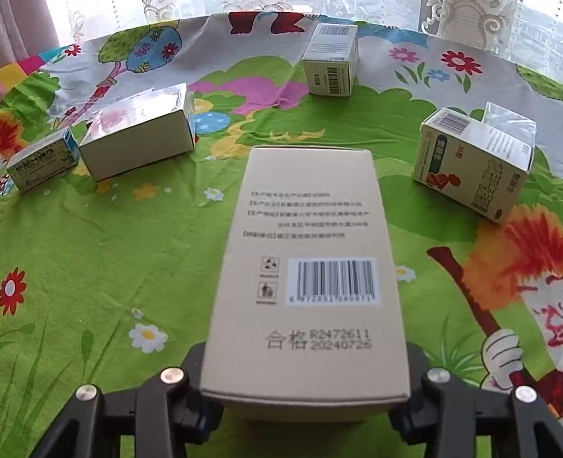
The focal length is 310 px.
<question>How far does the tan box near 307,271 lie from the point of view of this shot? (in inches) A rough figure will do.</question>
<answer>approx. 3 in</answer>
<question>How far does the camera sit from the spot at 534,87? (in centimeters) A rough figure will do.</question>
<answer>approx. 21 cm</answer>
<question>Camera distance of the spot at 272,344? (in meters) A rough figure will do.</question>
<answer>approx. 0.07 m</answer>
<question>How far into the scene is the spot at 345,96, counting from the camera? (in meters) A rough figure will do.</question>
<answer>approx. 0.25 m</answer>
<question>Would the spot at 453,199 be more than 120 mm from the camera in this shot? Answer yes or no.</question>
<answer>yes</answer>
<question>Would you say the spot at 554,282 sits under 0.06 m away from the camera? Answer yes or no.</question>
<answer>no</answer>
